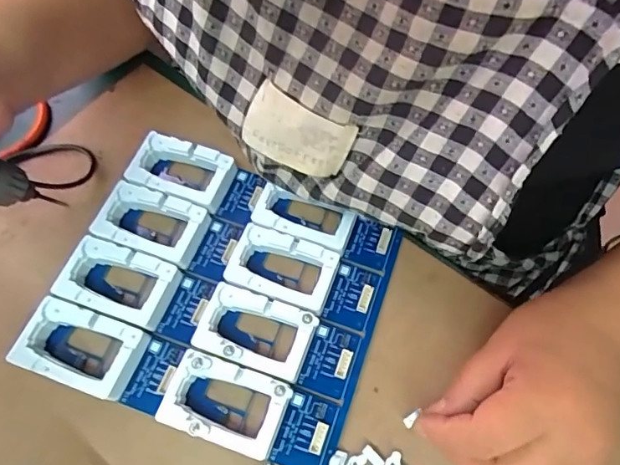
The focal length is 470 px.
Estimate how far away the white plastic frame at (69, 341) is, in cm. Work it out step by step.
Edge pixels: (25, 326), (135, 370)
Actual span ~ 6.8 cm
Apparent span = sqrt((135 - 25)**2 + (370 - 326)**2) = 118 px
Depth = focal length * actual span / apparent span = 470 * 6.8 / 118 = 27.1 cm
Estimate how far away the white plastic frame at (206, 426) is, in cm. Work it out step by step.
Edge pixels: (169, 379), (280, 424)
Actual span ~ 6.6 cm
Apparent span = sqrt((280 - 169)**2 + (424 - 379)**2) = 120 px
Depth = focal length * actual span / apparent span = 470 * 6.6 / 120 = 25.9 cm
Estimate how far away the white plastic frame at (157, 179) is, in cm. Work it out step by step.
Edge pixels: (136, 152), (229, 187)
Actual span ~ 6.7 cm
Apparent span = sqrt((229 - 136)**2 + (187 - 152)**2) = 99 px
Depth = focal length * actual span / apparent span = 470 * 6.7 / 99 = 31.8 cm
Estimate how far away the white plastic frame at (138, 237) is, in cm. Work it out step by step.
Edge pixels: (103, 203), (202, 240)
Actual span ~ 6.8 cm
Apparent span = sqrt((202 - 103)**2 + (240 - 203)**2) = 106 px
Depth = focal length * actual span / apparent span = 470 * 6.8 / 106 = 30.2 cm
